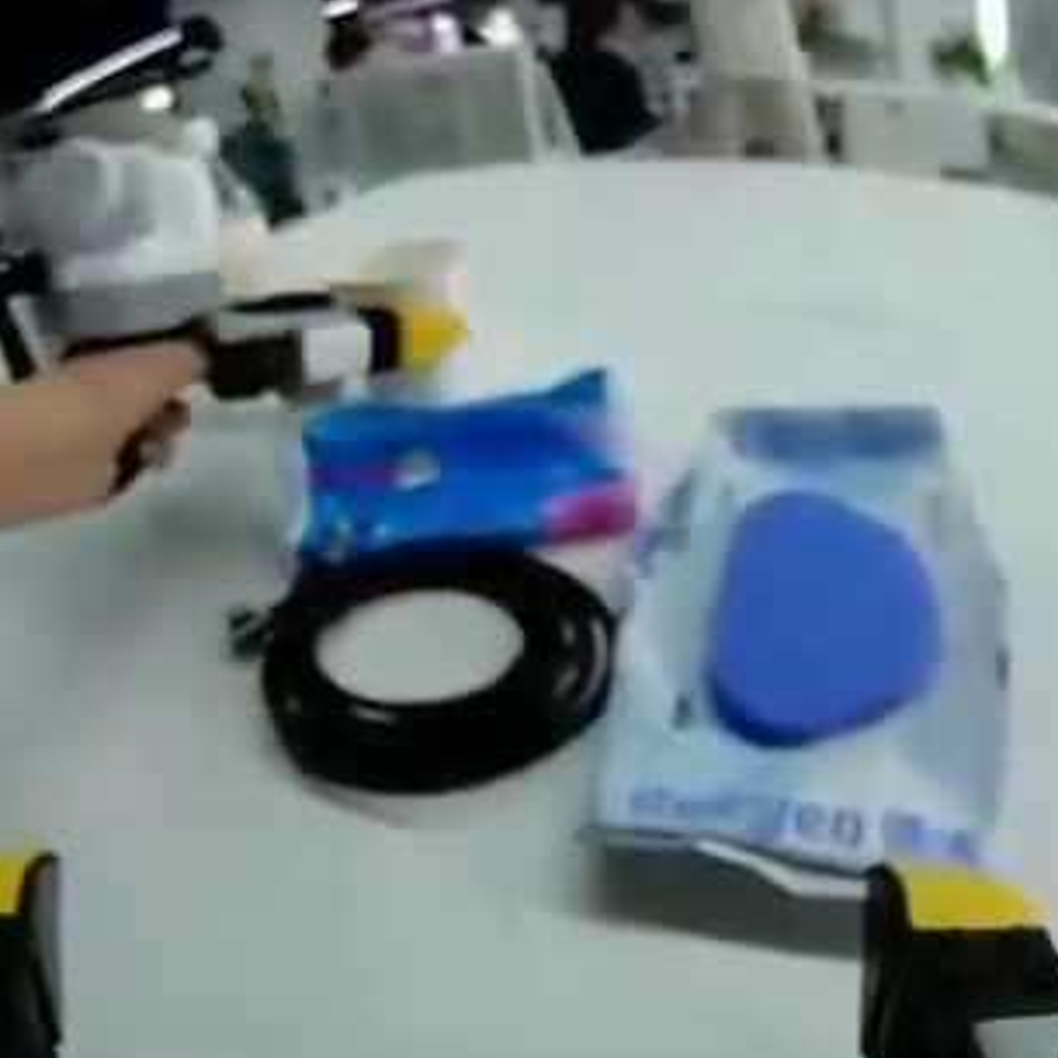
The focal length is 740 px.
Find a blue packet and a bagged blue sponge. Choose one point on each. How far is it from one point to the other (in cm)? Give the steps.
Blue packet: pixel (508, 466), depth ≈ 29.5 cm
Bagged blue sponge: pixel (823, 640), depth ≈ 19.6 cm
Difference in the image plane ≈ 10.5 cm
Depth difference = 29.5 − 19.6 = 9.9 cm
Distance = √(difference in the image plane² + depth difference²) = √(10.5² + 9.9²) = 14.4 cm
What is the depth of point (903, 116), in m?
2.077
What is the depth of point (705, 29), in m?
1.951
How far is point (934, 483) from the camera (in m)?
0.234
